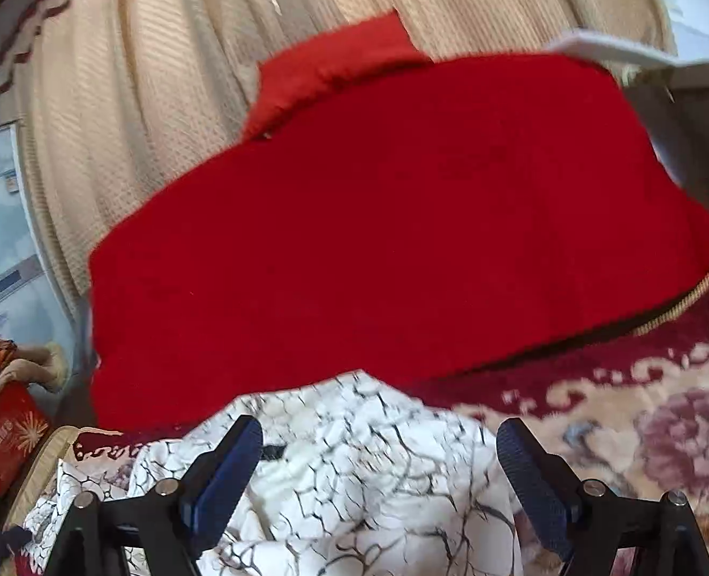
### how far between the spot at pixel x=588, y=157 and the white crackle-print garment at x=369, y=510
Roughly 529 millimetres.

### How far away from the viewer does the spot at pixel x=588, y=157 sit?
Roughly 376 millimetres.

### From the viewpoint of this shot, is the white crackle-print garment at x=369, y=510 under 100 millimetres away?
No.

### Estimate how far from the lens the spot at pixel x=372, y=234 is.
Roughly 463 millimetres.

